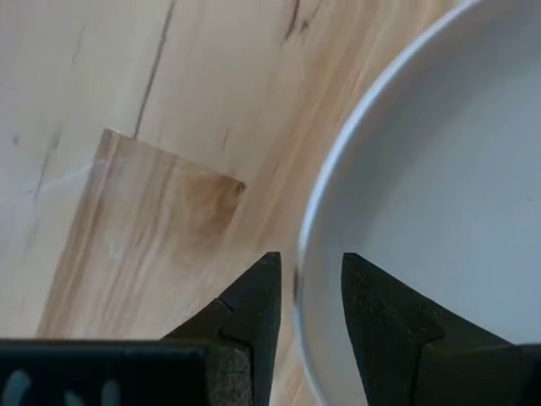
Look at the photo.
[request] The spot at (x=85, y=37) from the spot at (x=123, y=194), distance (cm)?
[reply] 4.4 cm
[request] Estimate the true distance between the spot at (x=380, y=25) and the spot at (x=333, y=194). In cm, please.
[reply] 5.3 cm
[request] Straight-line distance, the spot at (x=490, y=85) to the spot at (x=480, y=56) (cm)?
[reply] 1.0 cm
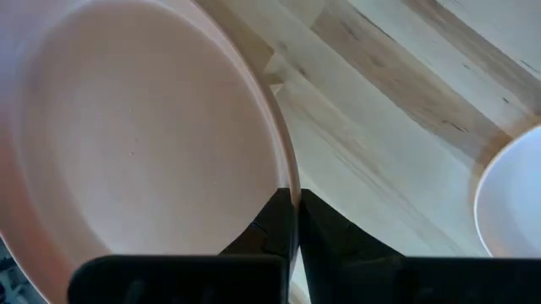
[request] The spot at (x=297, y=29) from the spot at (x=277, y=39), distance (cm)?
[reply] 2.7 cm
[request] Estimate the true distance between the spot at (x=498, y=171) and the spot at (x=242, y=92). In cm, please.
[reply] 27.1 cm
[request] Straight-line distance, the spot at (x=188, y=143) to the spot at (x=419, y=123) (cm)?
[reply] 24.3 cm
